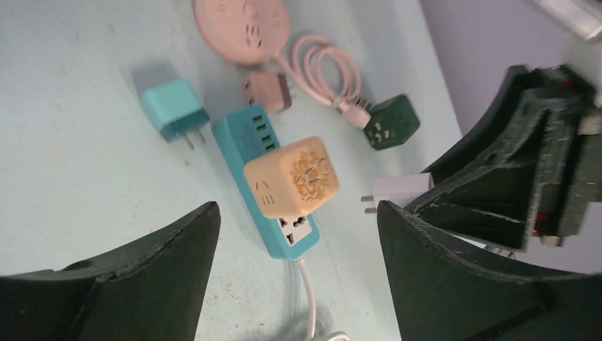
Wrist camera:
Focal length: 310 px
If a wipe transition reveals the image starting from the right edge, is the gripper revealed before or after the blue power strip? before
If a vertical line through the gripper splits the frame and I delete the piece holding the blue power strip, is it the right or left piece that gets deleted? left
